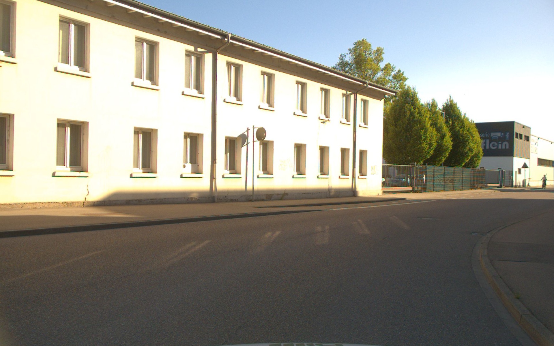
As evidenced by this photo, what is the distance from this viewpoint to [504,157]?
61.3 meters

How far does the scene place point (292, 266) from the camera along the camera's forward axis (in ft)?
24.8

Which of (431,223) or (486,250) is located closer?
(486,250)

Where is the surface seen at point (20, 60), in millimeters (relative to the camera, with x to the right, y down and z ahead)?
(-7299, -2909, 13020)

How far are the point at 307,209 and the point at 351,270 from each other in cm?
1009

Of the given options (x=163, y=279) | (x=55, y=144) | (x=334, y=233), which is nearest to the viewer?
(x=163, y=279)

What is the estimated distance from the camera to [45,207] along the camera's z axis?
13.7 meters

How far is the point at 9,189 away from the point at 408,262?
35.9 feet

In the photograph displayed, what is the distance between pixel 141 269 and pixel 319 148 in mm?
18734

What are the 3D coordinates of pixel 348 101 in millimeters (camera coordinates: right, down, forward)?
(3962, -3871, 27745)

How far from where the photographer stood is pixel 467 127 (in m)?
43.7

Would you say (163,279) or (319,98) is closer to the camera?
(163,279)

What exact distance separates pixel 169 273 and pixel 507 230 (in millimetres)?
10033

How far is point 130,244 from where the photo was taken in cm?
917

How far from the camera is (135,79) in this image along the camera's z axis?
53.0ft

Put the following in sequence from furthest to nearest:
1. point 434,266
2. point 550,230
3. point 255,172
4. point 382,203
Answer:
1. point 382,203
2. point 255,172
3. point 550,230
4. point 434,266

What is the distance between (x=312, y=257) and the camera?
27.8 ft

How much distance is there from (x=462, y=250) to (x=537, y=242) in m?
2.09

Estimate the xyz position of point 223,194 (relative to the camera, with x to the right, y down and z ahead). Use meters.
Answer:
(-2.44, 0.97, 19.51)

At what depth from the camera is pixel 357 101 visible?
2809 centimetres

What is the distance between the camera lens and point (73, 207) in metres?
14.4

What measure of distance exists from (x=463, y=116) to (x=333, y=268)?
41.0 m

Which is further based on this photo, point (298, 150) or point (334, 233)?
point (298, 150)
